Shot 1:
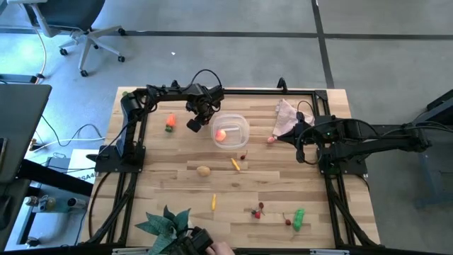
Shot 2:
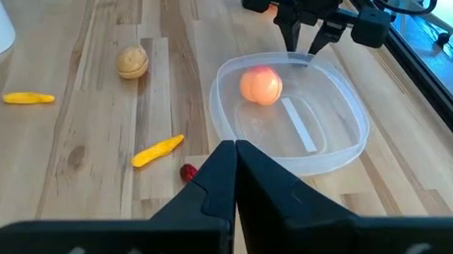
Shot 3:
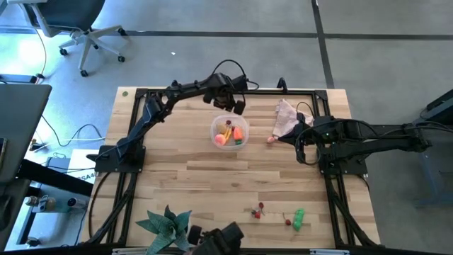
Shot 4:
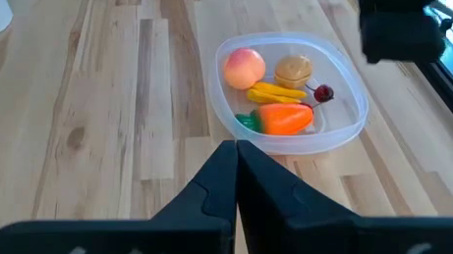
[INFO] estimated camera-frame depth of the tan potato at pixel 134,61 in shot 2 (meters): 0.43
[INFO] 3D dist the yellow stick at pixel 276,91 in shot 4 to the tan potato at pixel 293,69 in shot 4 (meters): 0.04
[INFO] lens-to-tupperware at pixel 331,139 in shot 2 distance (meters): 0.39
